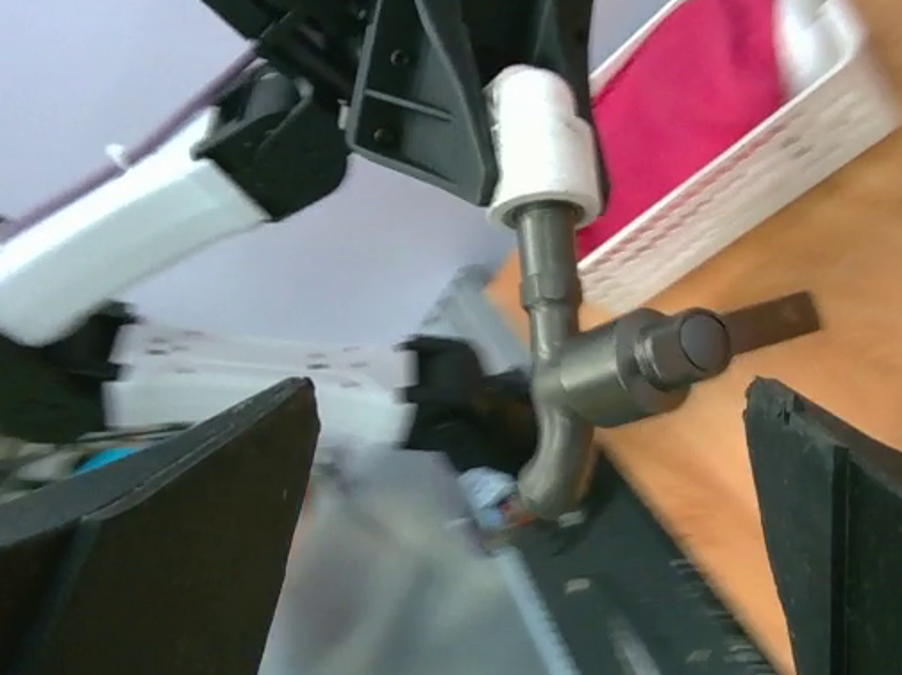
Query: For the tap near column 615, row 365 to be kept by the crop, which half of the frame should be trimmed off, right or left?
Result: left
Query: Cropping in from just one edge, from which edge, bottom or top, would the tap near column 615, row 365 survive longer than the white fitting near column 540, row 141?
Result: top
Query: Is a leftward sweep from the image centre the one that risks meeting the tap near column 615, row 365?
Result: no
